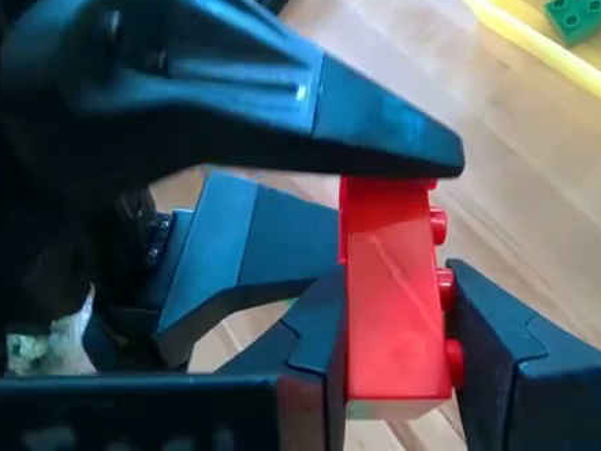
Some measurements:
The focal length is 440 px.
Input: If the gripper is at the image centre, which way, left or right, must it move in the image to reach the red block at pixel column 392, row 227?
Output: right
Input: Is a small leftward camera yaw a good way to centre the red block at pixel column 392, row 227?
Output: no
